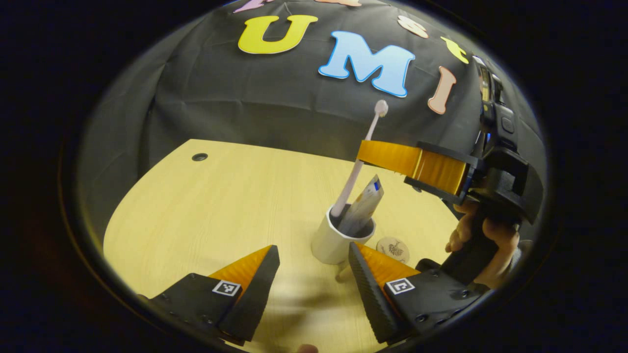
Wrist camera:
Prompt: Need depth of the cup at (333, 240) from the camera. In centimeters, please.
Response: 22.2 cm

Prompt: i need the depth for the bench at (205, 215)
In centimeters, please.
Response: 28.0 cm

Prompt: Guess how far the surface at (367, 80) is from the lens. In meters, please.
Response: 0.483 m

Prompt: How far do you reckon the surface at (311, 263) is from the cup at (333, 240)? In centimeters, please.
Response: 9.2 cm

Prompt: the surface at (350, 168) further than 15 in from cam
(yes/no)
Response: yes

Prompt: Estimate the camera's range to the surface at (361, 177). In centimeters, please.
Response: 59.7 cm

